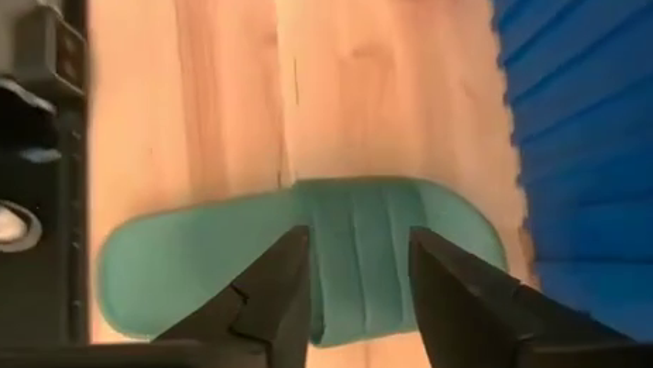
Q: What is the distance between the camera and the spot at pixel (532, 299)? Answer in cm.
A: Around 7.1 cm.
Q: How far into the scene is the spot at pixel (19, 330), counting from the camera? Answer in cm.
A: It's about 28.9 cm away.
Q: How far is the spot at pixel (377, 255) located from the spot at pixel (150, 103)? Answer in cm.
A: Around 19.0 cm, point to point.
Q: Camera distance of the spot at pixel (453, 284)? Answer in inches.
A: Approximately 3.2 in.
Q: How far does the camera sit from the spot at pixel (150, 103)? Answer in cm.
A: 32.3 cm, roughly.
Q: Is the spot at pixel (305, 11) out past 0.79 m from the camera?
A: No.
